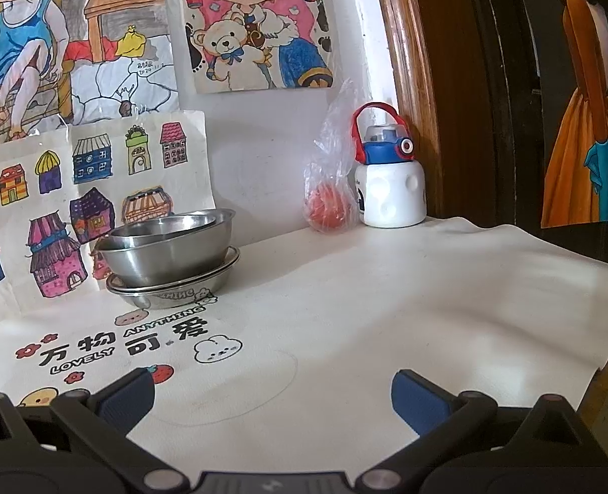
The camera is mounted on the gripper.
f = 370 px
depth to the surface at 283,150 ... 24 in
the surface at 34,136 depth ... 15 in
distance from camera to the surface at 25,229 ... 15 in
